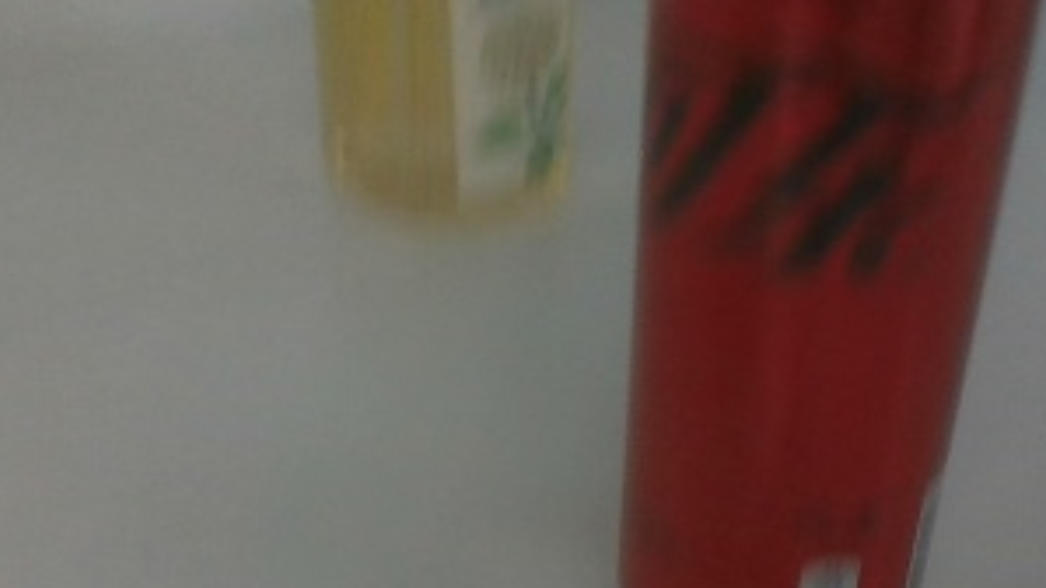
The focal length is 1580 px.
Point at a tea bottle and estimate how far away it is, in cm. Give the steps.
Pixel: (446, 43)
Edges: (316, 56), (571, 56)
Span in pixels = 571 − 316 = 255 px
Actual span ≈ 7.0 cm
Distance = focal length × actual span ÷ span in pixels = 1580 × 7.0 ÷ 255 = 43.4 cm
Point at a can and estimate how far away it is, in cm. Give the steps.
Pixel: (823, 271)
Edges: (638, 269), (980, 287)
Span in pixels = √((980 − 638)² + (287 − 269)²) = 342 px
Actual span ≈ 5.2 cm
Distance = focal length × actual span ÷ span in pixels = 1580 × 5.2 ÷ 342 = 24.0 cm
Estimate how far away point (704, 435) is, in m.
0.251
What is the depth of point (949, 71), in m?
0.207
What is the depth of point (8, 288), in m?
0.408
